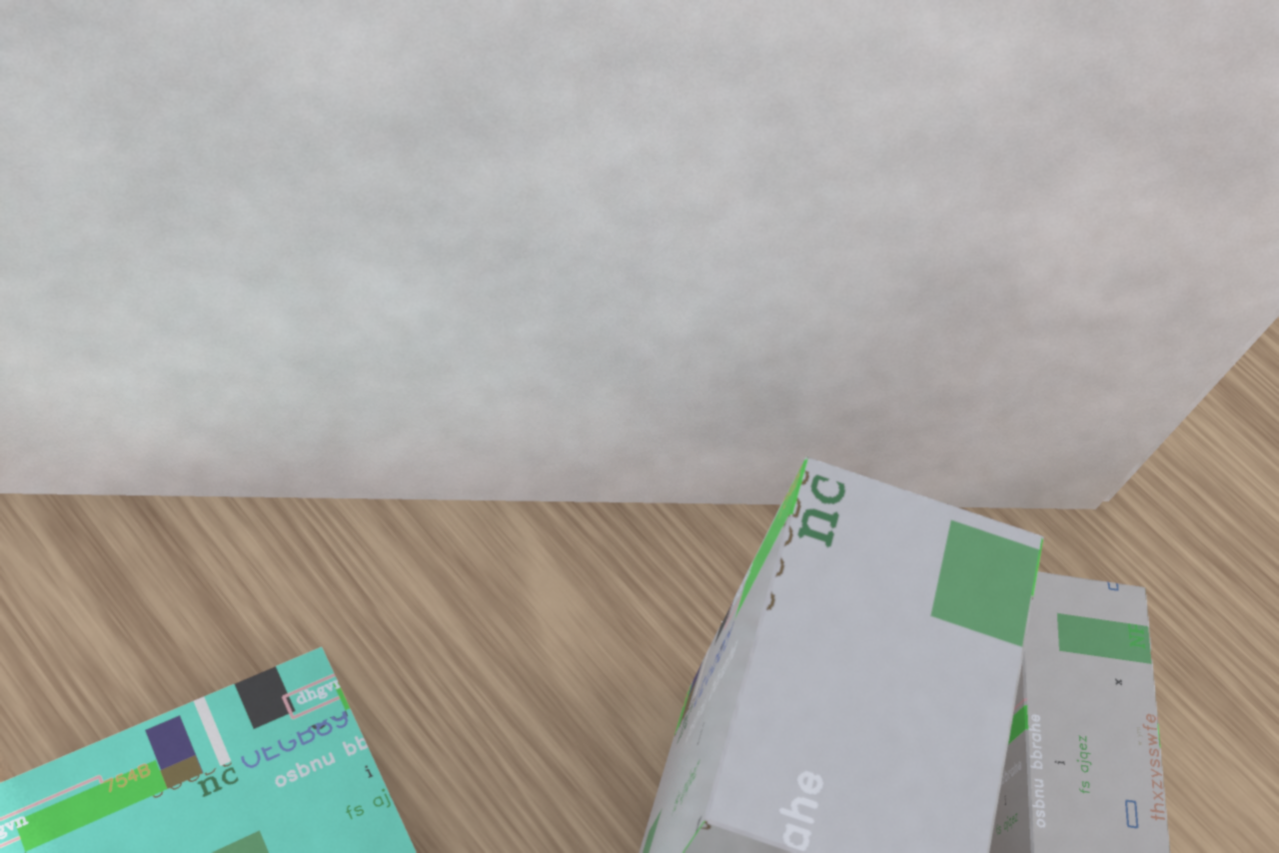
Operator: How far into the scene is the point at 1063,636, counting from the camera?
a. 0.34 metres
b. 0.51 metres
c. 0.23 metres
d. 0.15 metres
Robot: b
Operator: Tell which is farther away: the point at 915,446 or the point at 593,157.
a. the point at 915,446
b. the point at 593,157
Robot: a
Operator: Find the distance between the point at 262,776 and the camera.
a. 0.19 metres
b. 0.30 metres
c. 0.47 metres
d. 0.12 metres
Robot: c
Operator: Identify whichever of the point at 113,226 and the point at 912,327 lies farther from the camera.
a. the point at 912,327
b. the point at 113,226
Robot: a
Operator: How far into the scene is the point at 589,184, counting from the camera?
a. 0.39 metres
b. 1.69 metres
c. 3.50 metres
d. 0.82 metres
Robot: a
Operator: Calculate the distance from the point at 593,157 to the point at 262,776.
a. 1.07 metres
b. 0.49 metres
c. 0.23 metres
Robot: c
